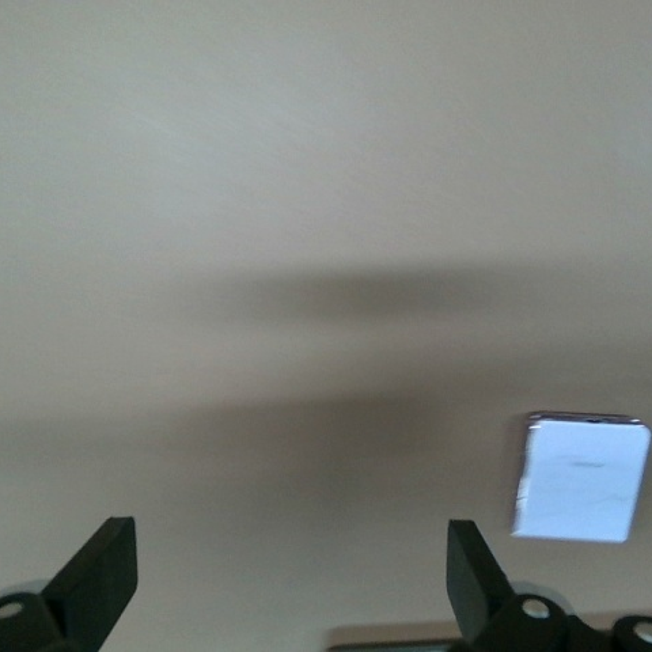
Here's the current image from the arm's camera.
end effector to the slim phone at (586, 461) axial = 6.7 inches
the slim phone at (586, 461) offset left or right = right: 7.0 inches
